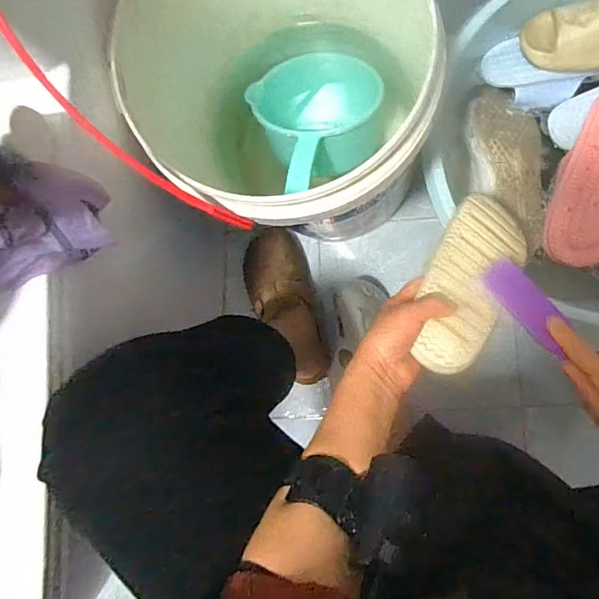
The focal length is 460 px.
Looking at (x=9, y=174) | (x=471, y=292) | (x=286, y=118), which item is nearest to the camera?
(x=9, y=174)

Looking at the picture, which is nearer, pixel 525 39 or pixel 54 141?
pixel 54 141

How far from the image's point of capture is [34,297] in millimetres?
373

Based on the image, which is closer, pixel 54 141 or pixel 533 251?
pixel 54 141

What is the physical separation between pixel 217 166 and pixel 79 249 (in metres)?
0.298

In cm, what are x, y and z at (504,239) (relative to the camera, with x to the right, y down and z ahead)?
(22.3, -6.6, 45.7)

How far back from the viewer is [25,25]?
34.9cm

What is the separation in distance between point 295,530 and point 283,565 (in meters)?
0.021

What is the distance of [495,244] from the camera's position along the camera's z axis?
45.1 cm

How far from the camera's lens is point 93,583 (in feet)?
1.413

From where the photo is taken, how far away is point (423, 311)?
0.402m

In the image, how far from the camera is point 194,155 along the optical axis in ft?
1.967

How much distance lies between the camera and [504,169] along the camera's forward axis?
57.5 centimetres

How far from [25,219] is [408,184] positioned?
1.685ft

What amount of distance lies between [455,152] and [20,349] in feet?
1.747

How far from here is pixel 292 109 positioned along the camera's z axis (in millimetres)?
691

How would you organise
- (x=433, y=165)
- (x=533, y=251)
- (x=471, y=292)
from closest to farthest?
(x=471, y=292) < (x=433, y=165) < (x=533, y=251)

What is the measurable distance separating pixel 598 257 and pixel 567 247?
0.133ft

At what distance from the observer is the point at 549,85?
1.833 ft

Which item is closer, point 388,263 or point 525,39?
point 525,39

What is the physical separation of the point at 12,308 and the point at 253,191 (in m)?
0.392

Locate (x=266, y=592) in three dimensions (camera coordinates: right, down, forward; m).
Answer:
(-0.014, 0.168, 0.290)

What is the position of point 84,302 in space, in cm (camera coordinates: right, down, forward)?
(-16.5, -0.1, 40.8)
